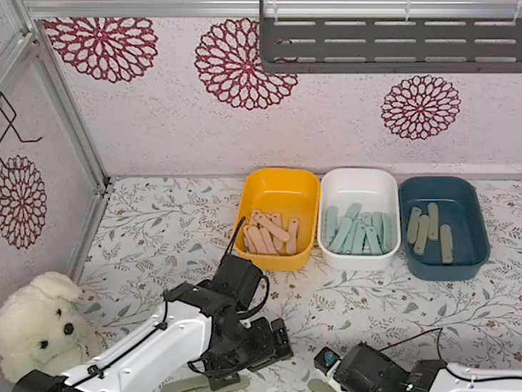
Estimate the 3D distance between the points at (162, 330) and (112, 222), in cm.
67.8
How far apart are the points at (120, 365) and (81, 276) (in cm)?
64.1
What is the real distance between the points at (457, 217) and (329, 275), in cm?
31.7
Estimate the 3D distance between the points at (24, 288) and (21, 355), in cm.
10.0
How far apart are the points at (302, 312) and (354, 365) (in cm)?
34.0
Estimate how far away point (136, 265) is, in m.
1.087
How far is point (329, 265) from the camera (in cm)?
107.4
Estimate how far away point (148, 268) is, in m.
1.081
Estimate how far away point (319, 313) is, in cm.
101.8
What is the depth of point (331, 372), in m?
0.712
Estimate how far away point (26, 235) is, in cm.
99.2
